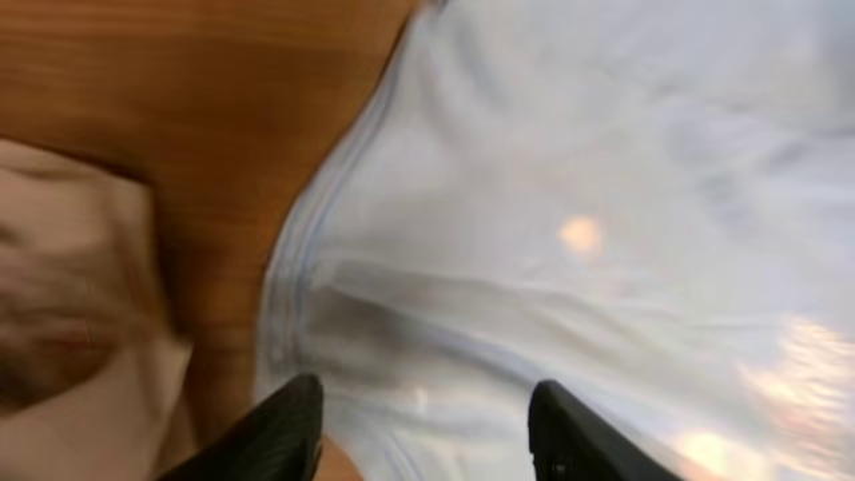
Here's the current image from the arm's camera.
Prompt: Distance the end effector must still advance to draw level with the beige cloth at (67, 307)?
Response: Something like 4.5 cm.

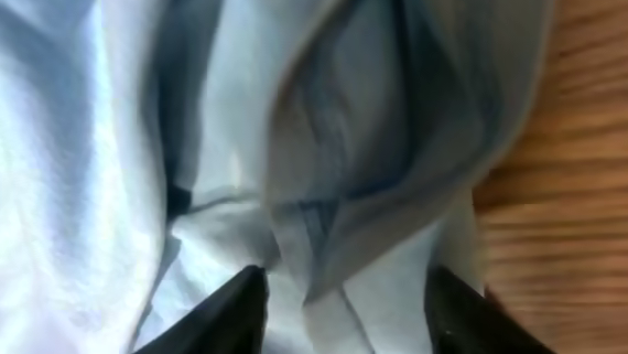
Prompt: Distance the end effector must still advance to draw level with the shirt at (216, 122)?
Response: Something like 4.1 cm.

